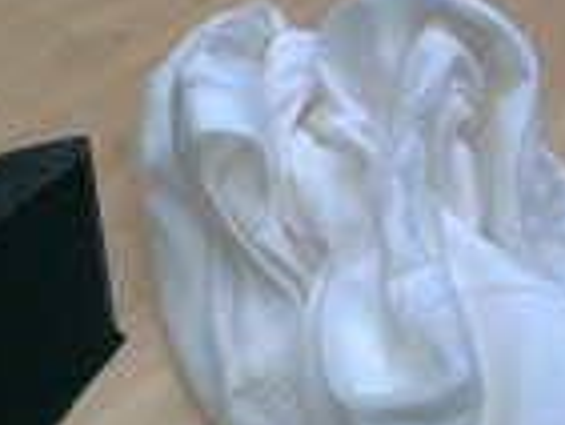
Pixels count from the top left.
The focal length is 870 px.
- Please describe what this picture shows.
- The picture shows a heap of white fabric lying on a light wood-grain surface, with a dark, angular item partly visible at the left edge.
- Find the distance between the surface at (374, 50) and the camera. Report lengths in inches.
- 10.0 inches
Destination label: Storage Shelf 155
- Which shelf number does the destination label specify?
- Shelf 155.
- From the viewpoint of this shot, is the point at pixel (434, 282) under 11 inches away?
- yes
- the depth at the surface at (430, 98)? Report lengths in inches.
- 9.0 inches
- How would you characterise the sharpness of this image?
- Soft and slightly blurry.
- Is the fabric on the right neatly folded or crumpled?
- The fabric on the right is crumpled into a loose heap.
